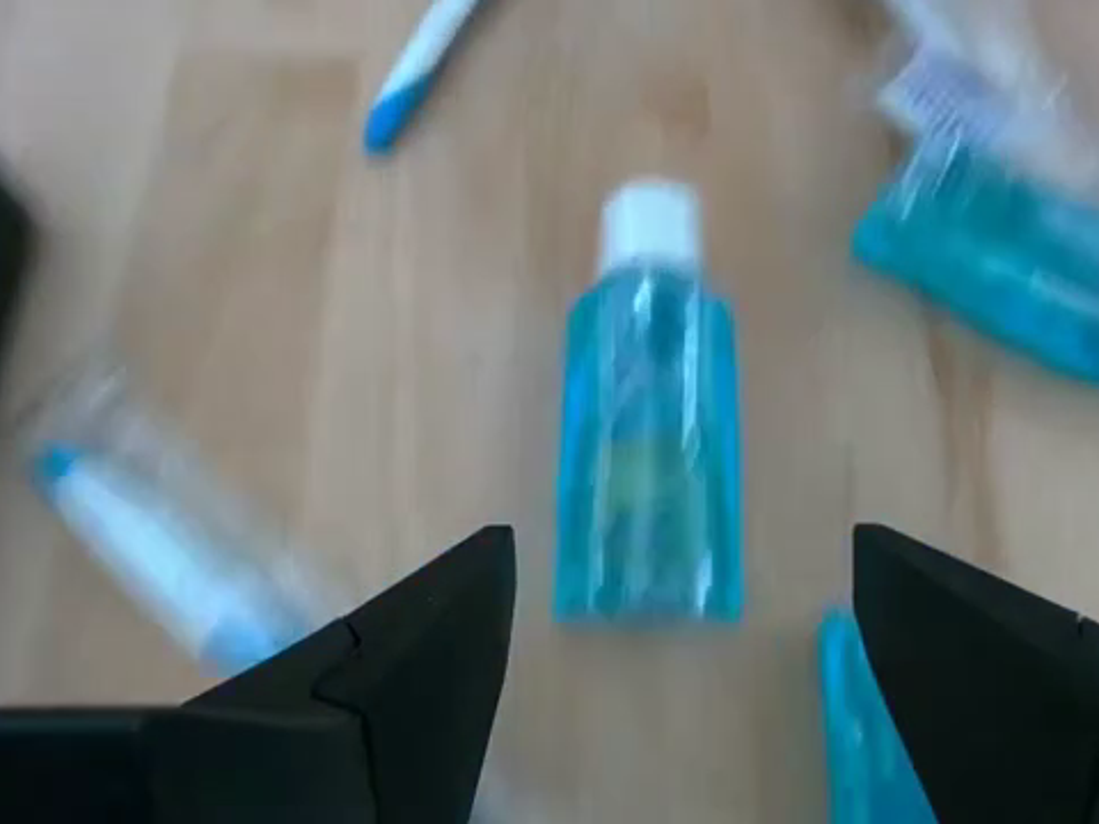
1. need width of the small blue bottle
Report lengths in mm.
about 34 mm
2. Tell me the actual length of the small blue bottle. Report lengths in mm.
about 90 mm
3. depth from camera for the small blue bottle
Report lengths in mm.
about 138 mm
